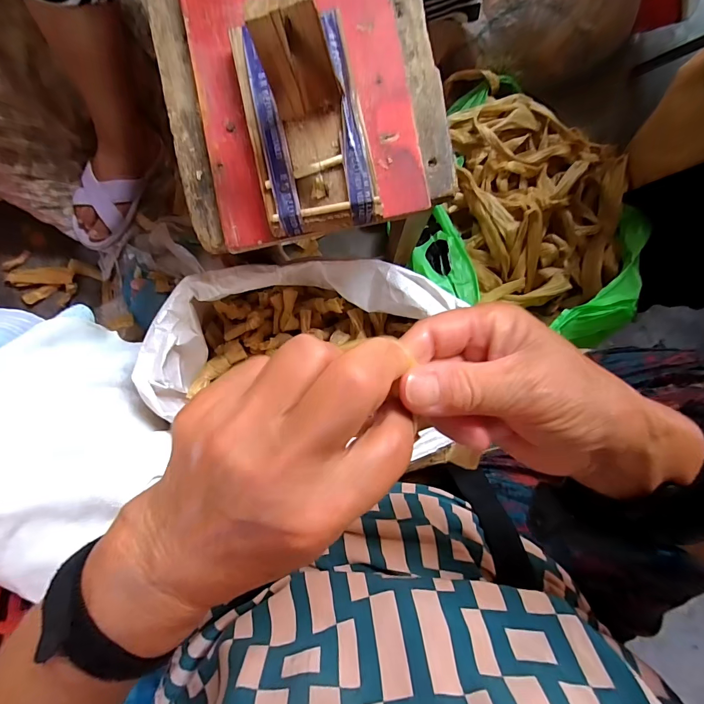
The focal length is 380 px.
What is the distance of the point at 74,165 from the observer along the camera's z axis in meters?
0.650

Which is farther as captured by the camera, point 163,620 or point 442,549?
point 442,549

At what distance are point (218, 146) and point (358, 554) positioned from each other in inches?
13.44

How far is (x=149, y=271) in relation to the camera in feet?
2.389

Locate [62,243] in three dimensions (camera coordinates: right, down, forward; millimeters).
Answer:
(-579, -217, 760)

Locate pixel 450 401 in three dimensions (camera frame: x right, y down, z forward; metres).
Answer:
(0.041, 0.020, 0.158)

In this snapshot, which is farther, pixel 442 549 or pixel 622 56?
pixel 622 56

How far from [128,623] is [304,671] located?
0.123m

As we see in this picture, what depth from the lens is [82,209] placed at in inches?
25.48

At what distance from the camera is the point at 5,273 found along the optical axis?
2.503ft

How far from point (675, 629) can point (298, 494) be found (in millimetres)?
1025

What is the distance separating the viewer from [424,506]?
0.329 meters

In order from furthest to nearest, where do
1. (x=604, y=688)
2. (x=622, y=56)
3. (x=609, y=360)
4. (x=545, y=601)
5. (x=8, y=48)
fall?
(x=622, y=56)
(x=8, y=48)
(x=609, y=360)
(x=545, y=601)
(x=604, y=688)

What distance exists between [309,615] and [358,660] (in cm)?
4.5

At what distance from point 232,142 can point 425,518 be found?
34.6cm

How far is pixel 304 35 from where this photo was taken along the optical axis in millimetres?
234

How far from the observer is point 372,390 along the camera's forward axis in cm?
12.2

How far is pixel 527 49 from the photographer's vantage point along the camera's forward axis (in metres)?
0.646

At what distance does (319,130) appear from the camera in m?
0.289

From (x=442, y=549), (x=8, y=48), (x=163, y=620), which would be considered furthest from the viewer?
(x=8, y=48)

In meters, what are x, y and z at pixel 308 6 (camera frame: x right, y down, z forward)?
(-0.025, -0.200, 0.220)

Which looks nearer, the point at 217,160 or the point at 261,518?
the point at 261,518
